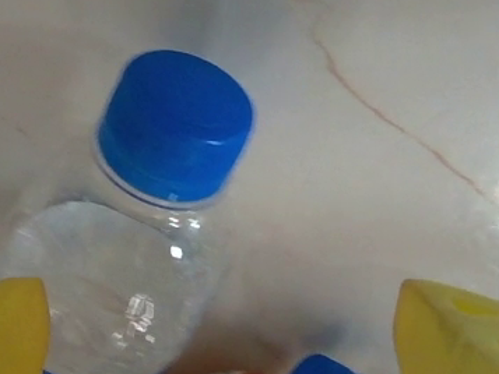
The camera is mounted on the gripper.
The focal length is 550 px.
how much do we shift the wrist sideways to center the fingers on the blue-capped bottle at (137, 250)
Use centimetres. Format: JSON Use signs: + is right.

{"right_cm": -1.8}

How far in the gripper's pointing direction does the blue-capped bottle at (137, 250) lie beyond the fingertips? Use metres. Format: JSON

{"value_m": 0.024}

